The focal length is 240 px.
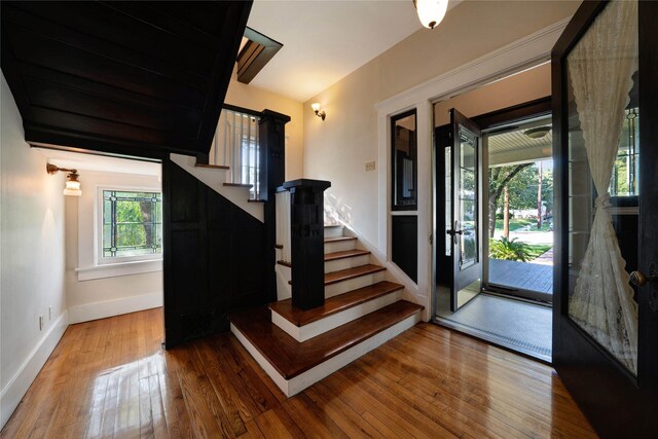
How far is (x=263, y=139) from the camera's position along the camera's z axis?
2646 mm

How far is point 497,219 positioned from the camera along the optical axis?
15.4 feet

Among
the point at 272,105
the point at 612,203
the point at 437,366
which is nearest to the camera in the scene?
the point at 612,203

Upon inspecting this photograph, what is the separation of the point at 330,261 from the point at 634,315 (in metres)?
2.13

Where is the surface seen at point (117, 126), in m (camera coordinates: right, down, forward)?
(-1.65, -0.72, 1.84)

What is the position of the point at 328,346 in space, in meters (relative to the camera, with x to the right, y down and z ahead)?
(0.00, 0.98, 1.80)

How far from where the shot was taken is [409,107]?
2646 millimetres

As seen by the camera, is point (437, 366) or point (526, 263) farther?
point (526, 263)

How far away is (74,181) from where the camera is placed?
253cm

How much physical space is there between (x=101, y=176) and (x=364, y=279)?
11.4 feet

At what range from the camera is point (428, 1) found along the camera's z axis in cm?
139

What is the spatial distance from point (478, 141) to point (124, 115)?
13.0 ft

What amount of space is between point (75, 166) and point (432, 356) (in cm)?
411

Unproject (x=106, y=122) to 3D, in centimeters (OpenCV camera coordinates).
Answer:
(-168, -73, 178)

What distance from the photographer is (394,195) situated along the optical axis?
288cm

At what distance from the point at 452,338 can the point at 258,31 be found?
3879 mm

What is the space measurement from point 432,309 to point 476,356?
641 millimetres

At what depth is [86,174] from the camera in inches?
112

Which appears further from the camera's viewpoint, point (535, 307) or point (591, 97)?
point (535, 307)

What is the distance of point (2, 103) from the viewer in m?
1.37

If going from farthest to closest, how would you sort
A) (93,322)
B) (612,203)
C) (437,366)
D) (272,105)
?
(272,105), (93,322), (437,366), (612,203)

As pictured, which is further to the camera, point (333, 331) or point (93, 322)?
point (93, 322)

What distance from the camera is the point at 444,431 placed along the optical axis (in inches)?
49.7
